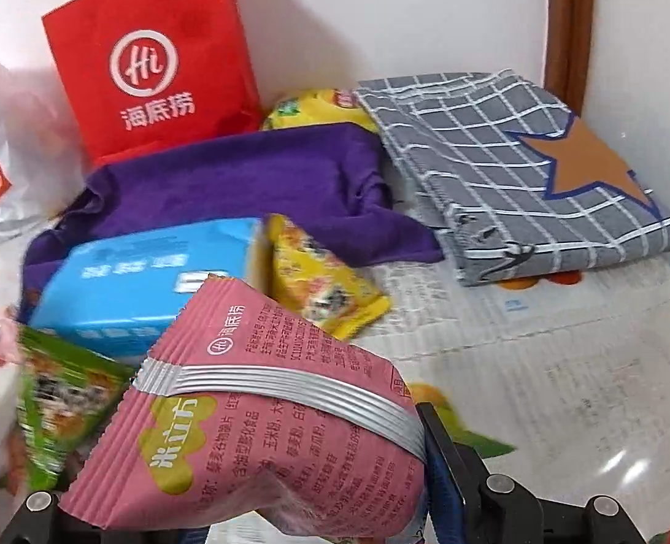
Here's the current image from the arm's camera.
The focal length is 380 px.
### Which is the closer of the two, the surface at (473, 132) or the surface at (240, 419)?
surface at (240, 419)

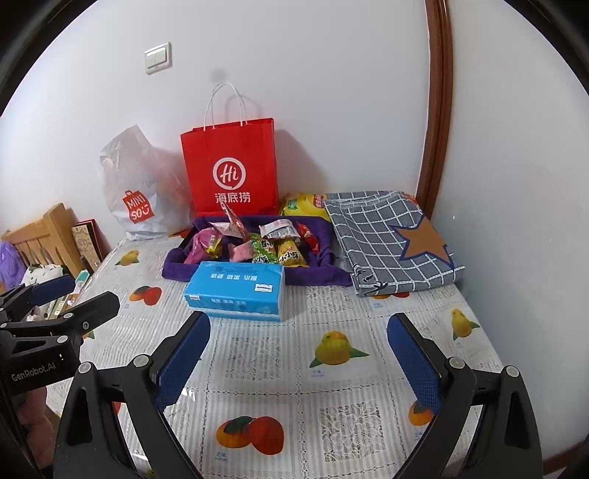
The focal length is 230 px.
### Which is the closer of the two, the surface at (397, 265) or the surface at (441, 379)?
surface at (441, 379)

